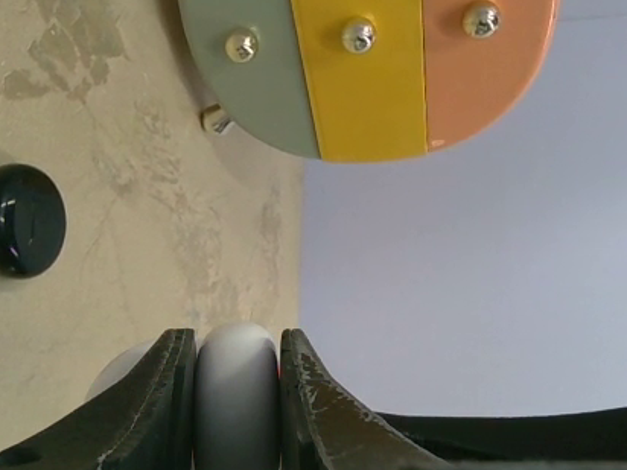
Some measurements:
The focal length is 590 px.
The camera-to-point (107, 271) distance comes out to 33.3 centimetres.
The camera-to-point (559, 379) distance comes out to 73.8 centimetres.
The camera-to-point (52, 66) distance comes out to 28.5 centimetres.
